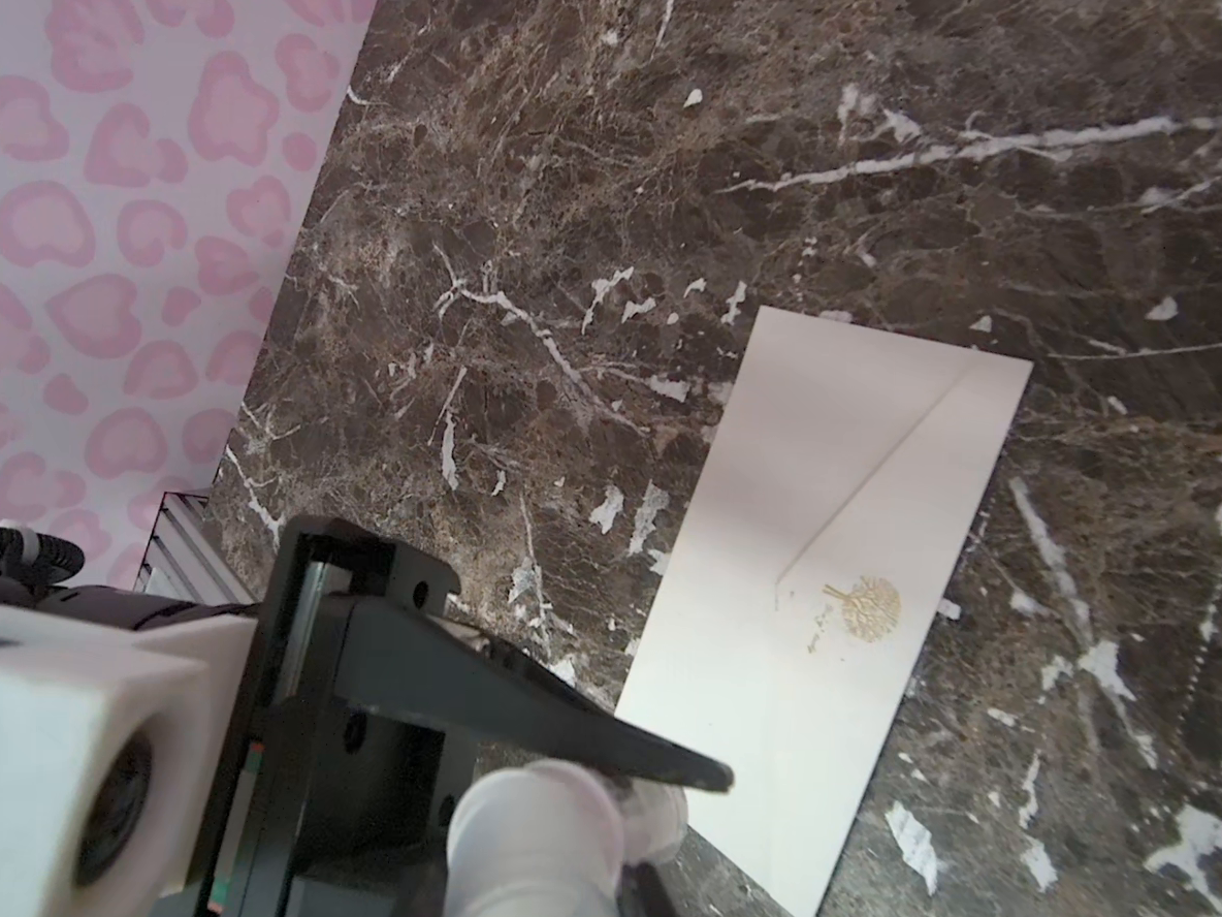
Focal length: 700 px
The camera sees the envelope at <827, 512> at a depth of 29.4 cm.
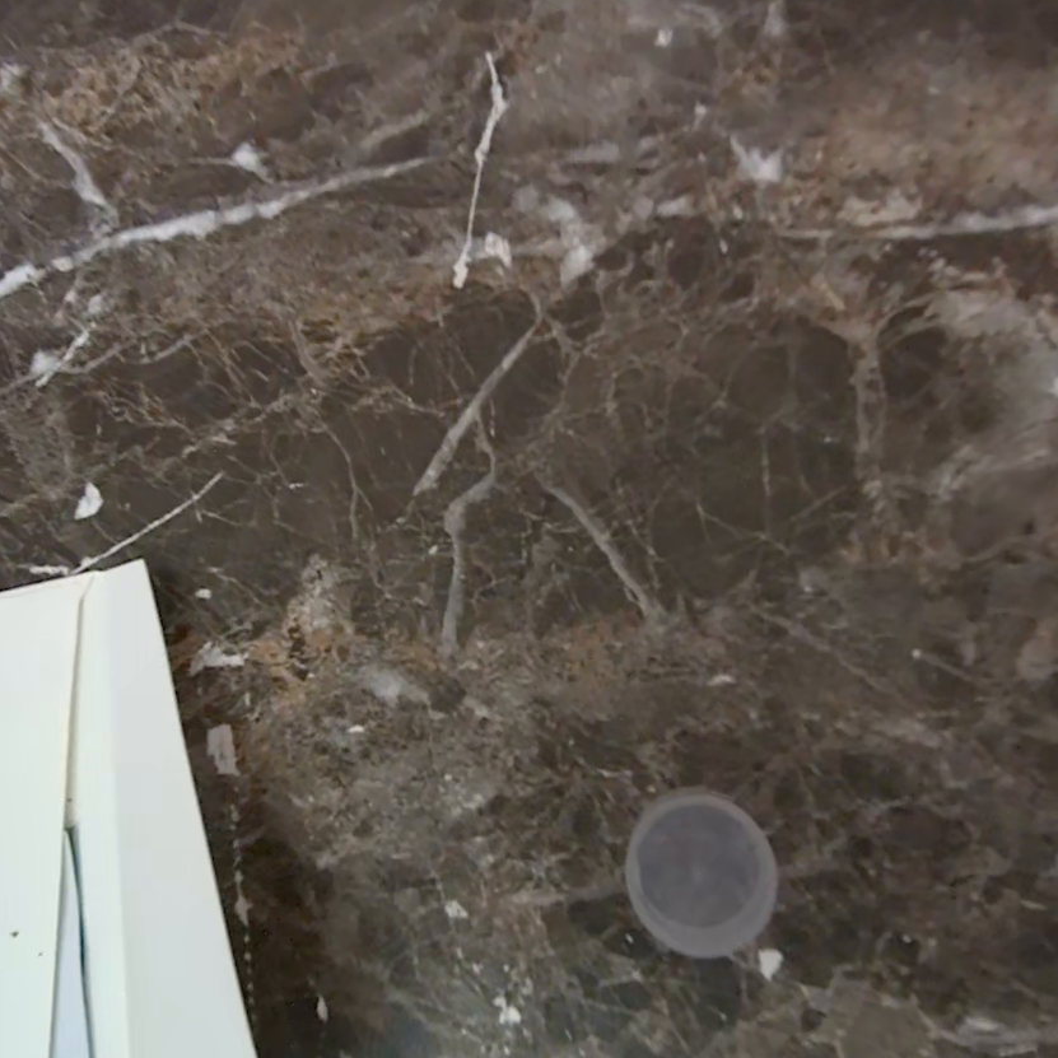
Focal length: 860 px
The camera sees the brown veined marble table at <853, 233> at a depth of 17.9 cm.
